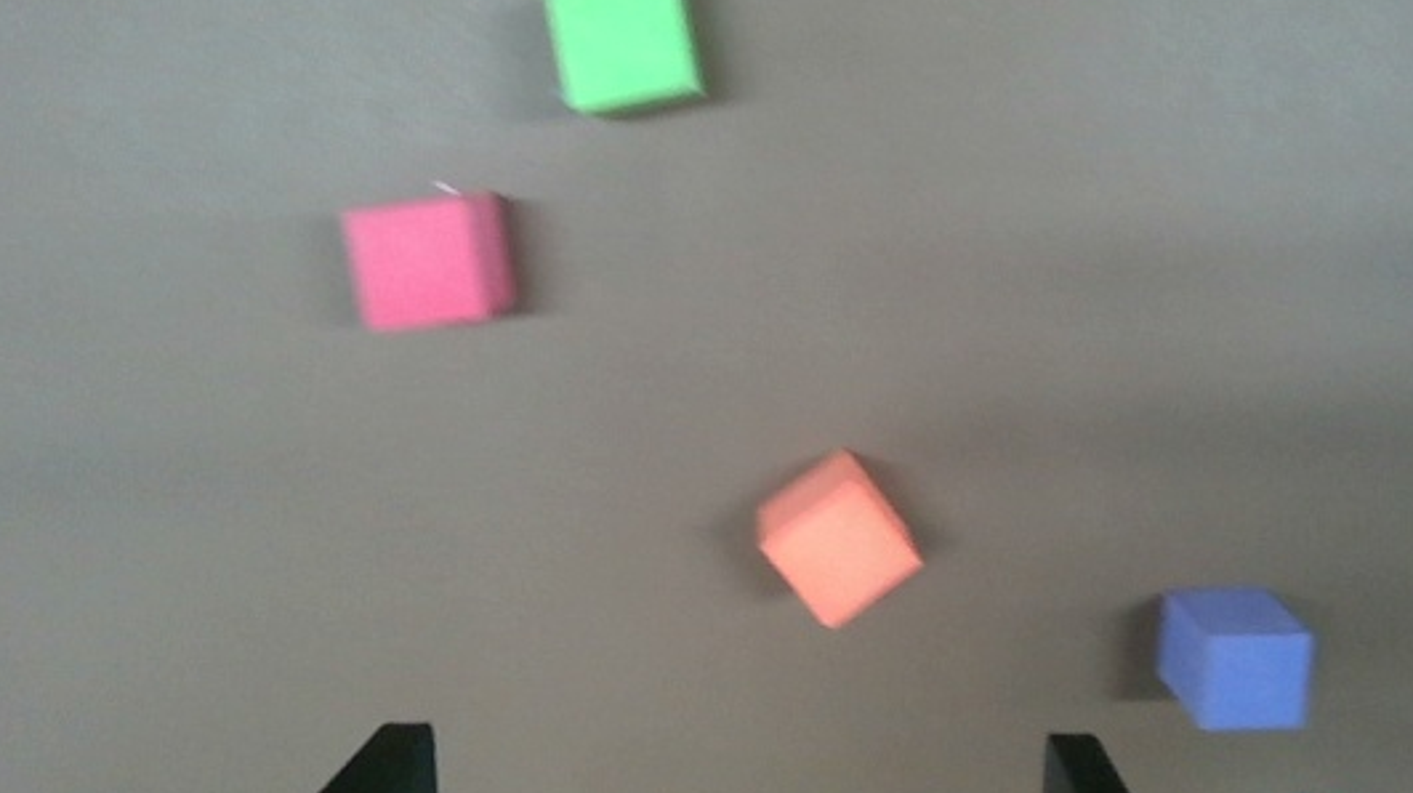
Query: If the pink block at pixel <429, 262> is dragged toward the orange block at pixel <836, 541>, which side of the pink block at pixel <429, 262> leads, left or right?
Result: right
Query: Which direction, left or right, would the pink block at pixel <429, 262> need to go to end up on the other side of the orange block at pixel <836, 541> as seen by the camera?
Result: right
